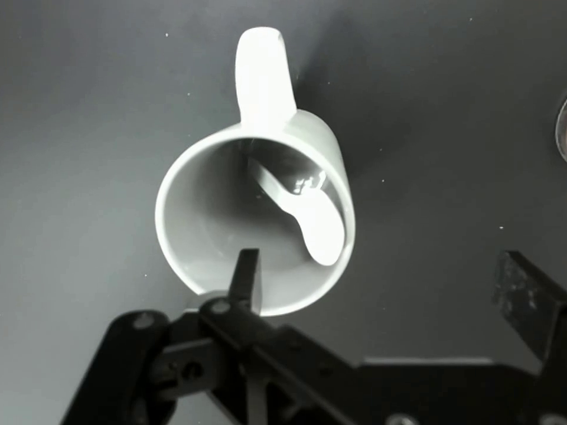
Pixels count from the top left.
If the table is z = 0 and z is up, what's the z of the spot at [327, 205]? 0.120 meters.
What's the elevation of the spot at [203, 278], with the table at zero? 0.123 meters.
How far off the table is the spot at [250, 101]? 0.106 meters.
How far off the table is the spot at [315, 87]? 0.000 meters.
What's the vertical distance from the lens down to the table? 0.291 meters.
